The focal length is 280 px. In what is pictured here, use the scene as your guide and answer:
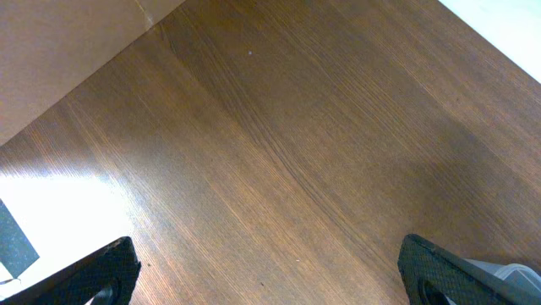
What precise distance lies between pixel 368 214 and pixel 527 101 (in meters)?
0.332

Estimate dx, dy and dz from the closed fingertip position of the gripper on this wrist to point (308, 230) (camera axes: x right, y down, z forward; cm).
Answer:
(5.8, 8.8, 33.4)

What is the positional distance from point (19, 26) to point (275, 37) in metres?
0.374

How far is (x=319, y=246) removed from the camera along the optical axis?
42.5 cm

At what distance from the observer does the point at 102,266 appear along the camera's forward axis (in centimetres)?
7.6

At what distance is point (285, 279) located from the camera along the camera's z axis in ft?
1.370

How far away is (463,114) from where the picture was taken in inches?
17.95

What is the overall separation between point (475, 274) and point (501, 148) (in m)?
0.499

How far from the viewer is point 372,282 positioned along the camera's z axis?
0.412 meters

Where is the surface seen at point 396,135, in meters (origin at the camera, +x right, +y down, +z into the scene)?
(0.207, -0.029, 0.453)

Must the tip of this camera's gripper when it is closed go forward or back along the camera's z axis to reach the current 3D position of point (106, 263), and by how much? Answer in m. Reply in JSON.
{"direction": "back", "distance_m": 0.017}

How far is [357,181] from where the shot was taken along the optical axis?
17.38 inches

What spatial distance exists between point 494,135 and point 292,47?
37.0 centimetres

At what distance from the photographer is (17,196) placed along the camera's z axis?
1.508 ft

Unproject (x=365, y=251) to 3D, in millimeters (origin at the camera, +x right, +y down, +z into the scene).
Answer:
(144, 150, 421)

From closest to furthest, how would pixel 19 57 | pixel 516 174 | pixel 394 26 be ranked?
1. pixel 19 57
2. pixel 516 174
3. pixel 394 26

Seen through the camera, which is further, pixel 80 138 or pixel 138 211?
pixel 80 138

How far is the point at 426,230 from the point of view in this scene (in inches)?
16.65

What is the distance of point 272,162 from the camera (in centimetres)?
45.3

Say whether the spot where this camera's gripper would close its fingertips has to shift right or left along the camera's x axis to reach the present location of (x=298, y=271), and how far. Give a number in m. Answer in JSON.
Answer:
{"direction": "right", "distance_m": 0.042}

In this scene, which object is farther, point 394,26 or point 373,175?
point 394,26

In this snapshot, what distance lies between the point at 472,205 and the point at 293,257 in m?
0.292

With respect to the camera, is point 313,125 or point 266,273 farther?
point 313,125

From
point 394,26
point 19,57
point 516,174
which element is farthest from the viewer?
point 394,26

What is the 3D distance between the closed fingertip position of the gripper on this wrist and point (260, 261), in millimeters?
355

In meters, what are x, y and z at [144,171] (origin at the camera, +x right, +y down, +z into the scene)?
(-0.213, 0.031, 0.459)

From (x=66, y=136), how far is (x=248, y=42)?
363 millimetres
